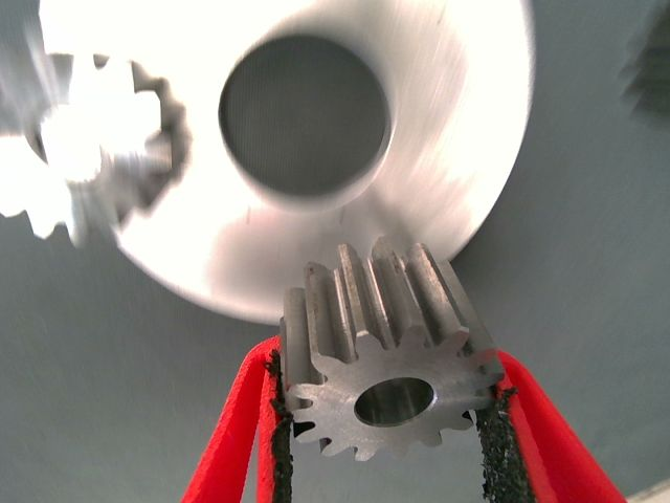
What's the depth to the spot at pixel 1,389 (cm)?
I'd say 14.4 centimetres.
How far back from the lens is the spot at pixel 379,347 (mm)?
Around 68 millimetres.
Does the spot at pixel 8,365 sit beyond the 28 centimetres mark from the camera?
no
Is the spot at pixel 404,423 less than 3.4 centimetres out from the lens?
no
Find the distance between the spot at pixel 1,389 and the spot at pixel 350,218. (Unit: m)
Looks like 0.138 metres.
